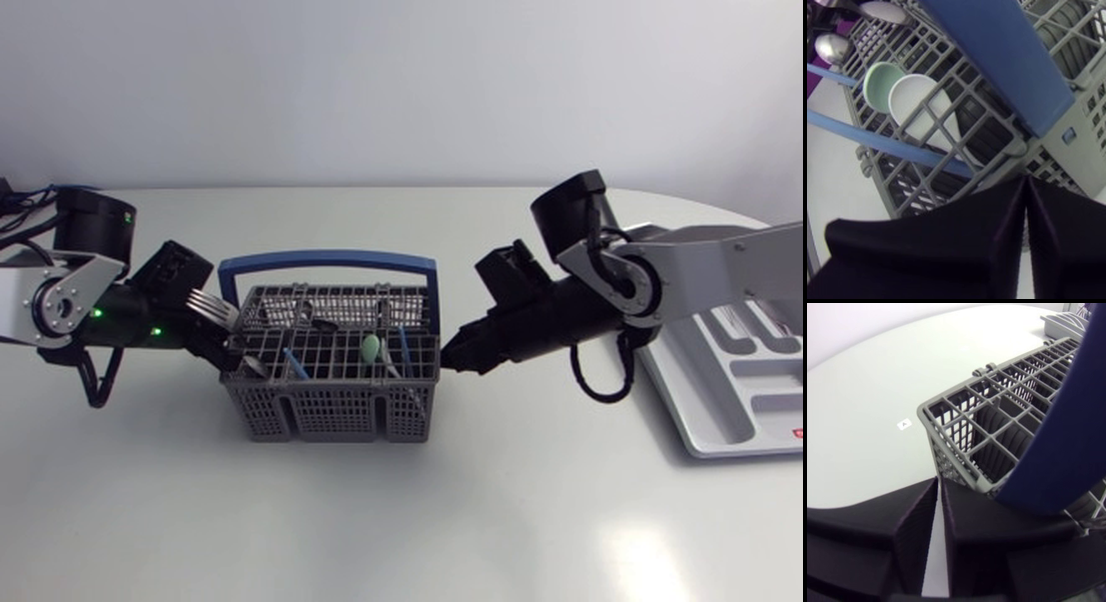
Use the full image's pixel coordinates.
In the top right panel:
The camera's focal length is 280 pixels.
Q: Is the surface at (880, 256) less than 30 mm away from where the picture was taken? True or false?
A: false
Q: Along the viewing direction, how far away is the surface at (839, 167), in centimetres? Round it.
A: 39 cm
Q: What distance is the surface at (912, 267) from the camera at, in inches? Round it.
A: 2 in
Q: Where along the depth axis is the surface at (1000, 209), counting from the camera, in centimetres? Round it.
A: 7 cm
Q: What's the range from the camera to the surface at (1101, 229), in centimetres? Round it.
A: 5 cm
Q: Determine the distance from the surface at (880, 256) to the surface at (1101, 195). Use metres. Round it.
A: 0.17 m
